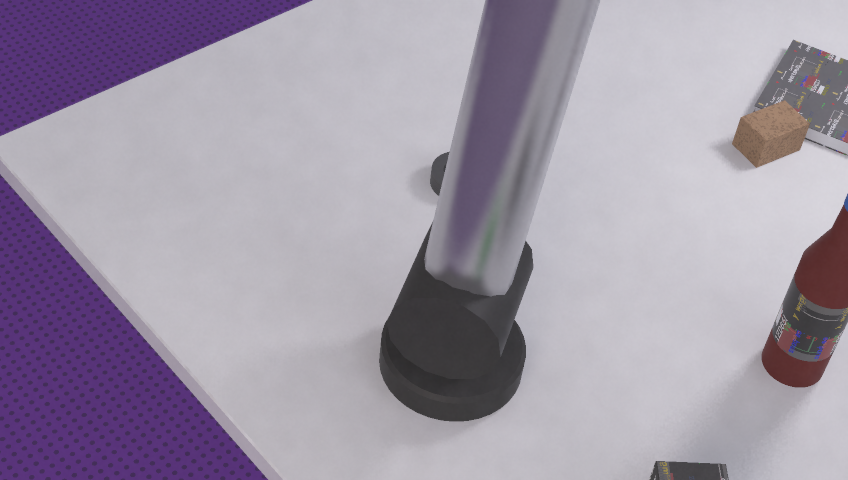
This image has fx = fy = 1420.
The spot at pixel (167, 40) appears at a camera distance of 8.9 ft.
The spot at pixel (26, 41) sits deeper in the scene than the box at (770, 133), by 3.8 ft.
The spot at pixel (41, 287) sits 7.5 ft from the camera.
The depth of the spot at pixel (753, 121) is 5.0 ft.
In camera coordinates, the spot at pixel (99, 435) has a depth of 6.9 ft.
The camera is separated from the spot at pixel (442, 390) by 4.1 ft.
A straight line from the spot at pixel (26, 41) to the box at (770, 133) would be 5.3 ft long.
